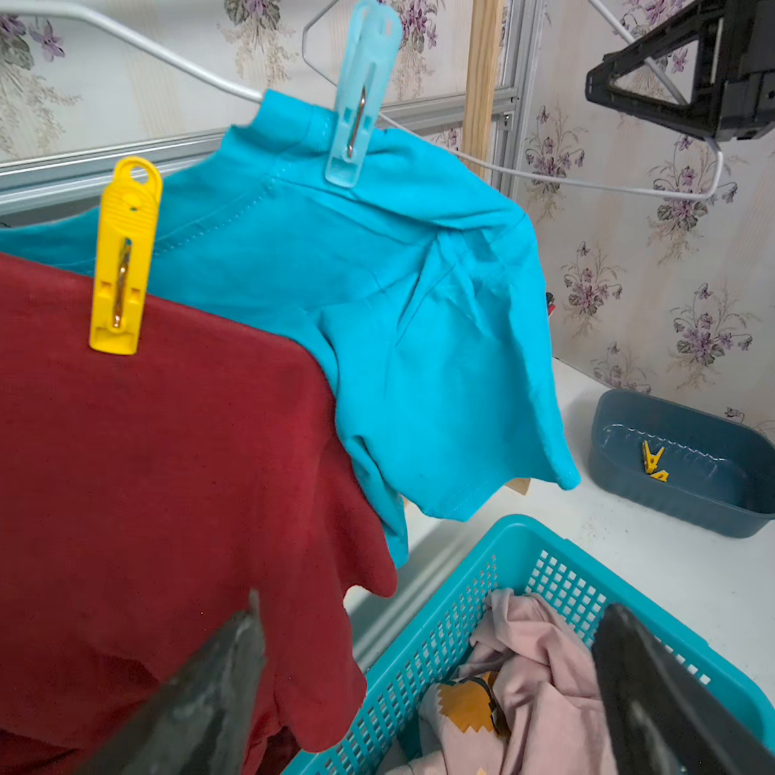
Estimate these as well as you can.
- If the light blue clothespin @ (375, 33) slid steadily leftward across the picture while the yellow clothespin @ (130, 200) stayed put, would their side-to-side gap shrink at first?
- Yes.
- Which direction in the camera image, right or left, would you advise sending the gripper so it ends up farther from the yellow clothespin @ (130, 200)?
- Right.
- If a loop walks image rows from top to bottom, which of the yellow clothespin @ (130, 200) or the light blue clothespin @ (375, 33) does it hit last?
- The yellow clothespin.
- Would shoving the basket @ (522, 558) leftward bring it closer to the middle of the picture?
- Yes.
